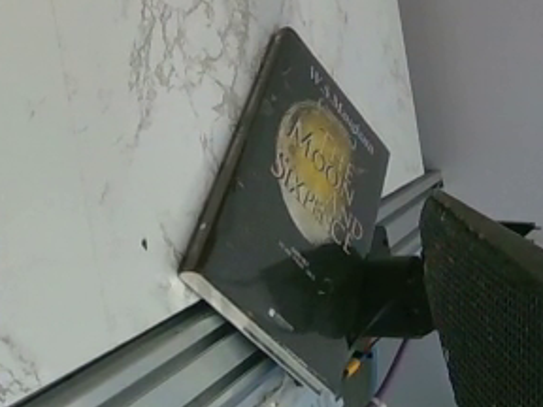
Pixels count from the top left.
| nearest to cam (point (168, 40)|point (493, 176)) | Point (168, 40) |
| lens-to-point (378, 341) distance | 64.6 centimeters |
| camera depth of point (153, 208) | 42.1 centimeters |
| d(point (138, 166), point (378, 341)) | 31.7 centimeters |
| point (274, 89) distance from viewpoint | 51.6 centimeters |
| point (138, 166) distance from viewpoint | 41.0 centimeters |
